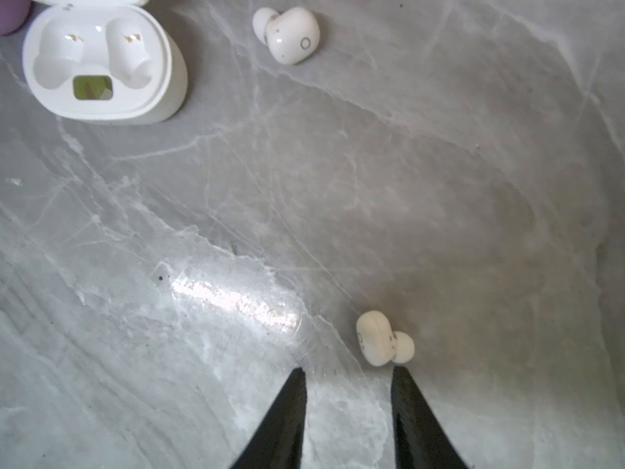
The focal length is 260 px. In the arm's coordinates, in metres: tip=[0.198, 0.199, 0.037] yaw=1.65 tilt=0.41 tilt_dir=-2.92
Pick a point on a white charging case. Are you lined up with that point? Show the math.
White charging case: at (104, 69)
Spot straight below the gripper: (345, 343)
Offset right in the image: about -0.091 m
Offset up in the image: about 0.108 m
Image right, in the arm's axes = (cos(yaw), sin(yaw)) = (cos(1.65), sin(1.65)) = (-0.079, 0.997)
Image up, in the arm's axes = (-sin(yaw), cos(yaw)) = (-0.997, -0.079)
Move = offset right * image right + offset up * image up = -0.091 * (-0.079, 0.997) + 0.108 * (-0.997, -0.079) = (-0.100, -0.099) m
New position = tip + move = (0.198, 0.199) + (-0.100, -0.099) = (0.098, 0.100) m
Distance to move = sqrt((-0.100)^2 + (-0.099)^2) = 0.141 m
Lined up (within 0.02 m)? 0.141 >= 0.02, so no
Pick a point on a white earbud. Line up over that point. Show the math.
White earbud: at (289, 31)
Spot straight below the gripper: (345, 343)
Offset right in the image: about -0.021 m
Offset up in the image: about 0.122 m
Image right, in the arm's axes = (cos(yaw), sin(yaw)) = (cos(1.65), sin(1.65)) = (-0.079, 0.997)
Image up, in the arm's axes = (-sin(yaw), cos(yaw)) = (-0.997, -0.079)
Move = offset right * image right + offset up * image up = -0.021 * (-0.079, 0.997) + 0.122 * (-0.997, -0.079) = (-0.120, -0.031) m
New position = tip + move = (0.198, 0.199) + (-0.120, -0.031) = (0.078, 0.168) m
Distance to move = sqrt((-0.120)^2 + (-0.031)^2) = 0.124 m
Lined up before the move (within 0.02 m)? 0.124 >= 0.02, so no
